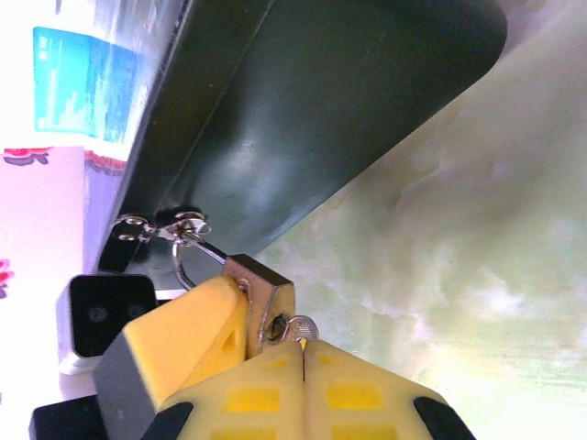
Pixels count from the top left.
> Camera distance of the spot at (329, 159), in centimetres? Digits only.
12.8
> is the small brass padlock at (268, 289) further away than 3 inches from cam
yep
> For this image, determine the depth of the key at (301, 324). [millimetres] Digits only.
107
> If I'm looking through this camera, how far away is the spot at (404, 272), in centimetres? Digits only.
15.2
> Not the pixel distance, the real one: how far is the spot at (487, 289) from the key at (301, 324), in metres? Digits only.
0.068
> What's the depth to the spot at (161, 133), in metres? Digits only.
0.096
